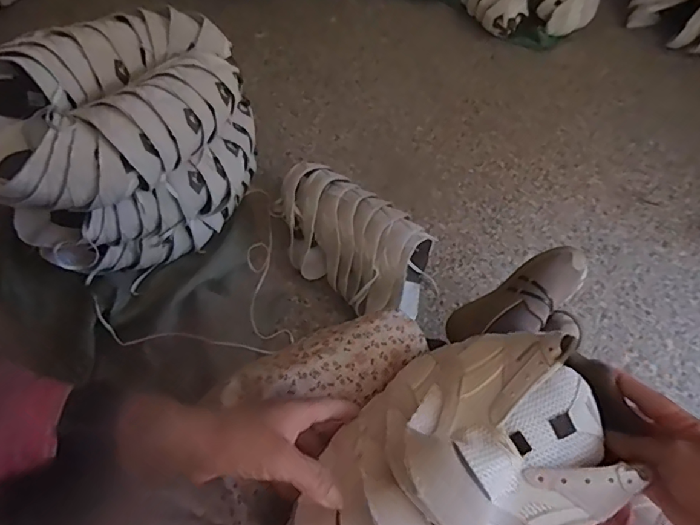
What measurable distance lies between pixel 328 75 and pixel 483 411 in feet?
3.704

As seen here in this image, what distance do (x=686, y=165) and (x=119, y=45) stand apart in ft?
4.223

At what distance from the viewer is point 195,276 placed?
0.938m

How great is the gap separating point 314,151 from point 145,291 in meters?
0.515

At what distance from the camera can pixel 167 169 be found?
78.2 centimetres

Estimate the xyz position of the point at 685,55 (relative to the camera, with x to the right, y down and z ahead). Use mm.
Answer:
(981, -609, 1431)

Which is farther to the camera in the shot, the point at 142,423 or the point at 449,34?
the point at 449,34

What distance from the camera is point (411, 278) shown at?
1.001 m

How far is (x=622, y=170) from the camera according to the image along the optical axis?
46.68 inches

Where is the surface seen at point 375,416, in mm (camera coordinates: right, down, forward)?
(21, 132, 425)

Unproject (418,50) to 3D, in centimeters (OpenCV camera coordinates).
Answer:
(20.1, -62.3, 140.0)

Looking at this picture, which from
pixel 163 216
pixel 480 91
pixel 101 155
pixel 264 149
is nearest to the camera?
pixel 101 155

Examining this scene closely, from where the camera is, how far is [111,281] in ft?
3.051

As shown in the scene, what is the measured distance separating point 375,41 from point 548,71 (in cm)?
50.2

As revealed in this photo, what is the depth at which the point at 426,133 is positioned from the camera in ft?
4.020

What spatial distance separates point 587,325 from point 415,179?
477 millimetres

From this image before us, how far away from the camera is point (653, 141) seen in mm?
1248

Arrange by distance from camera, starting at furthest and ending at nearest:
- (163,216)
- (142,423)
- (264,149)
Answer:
(264,149) > (163,216) > (142,423)

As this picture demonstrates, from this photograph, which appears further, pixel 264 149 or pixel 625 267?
pixel 264 149

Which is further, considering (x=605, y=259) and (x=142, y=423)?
(x=605, y=259)

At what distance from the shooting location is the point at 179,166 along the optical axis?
2.671ft

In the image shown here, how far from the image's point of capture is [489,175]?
1.156m

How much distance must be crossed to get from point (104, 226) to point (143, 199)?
8.3 centimetres
